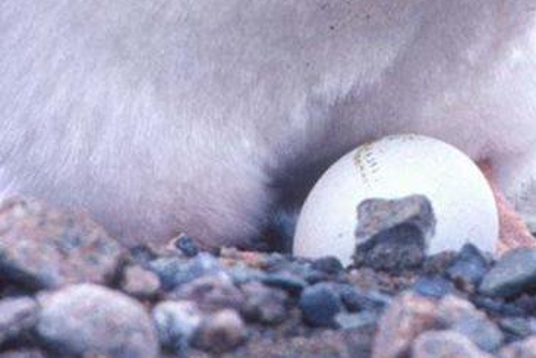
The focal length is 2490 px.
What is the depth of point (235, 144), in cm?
81.5
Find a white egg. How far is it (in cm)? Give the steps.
Pixel: (399, 181)
Opposite edges: (303, 204), (489, 187)
Size in the image = √((489 - 303)² + (204 - 187)²) = 187 px
Physical size ≈ 5.9 cm
Distance = focal length × physical size / size in the image = 2490 × 5.9 / 187 = 78.6 cm
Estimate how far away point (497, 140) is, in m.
0.894
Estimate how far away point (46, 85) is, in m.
0.795
